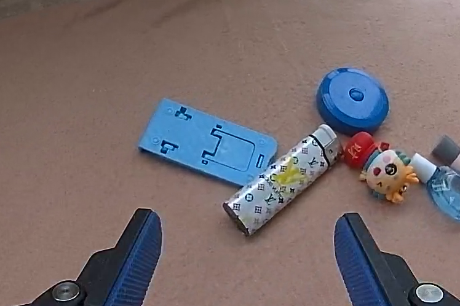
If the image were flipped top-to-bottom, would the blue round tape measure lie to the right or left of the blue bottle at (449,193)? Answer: Left.
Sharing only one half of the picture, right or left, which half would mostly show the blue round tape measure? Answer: Right.
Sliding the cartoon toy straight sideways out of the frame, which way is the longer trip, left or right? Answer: Left.
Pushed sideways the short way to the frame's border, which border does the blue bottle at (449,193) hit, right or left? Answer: Right.
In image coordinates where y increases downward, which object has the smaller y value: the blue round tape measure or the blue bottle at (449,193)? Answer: The blue round tape measure.
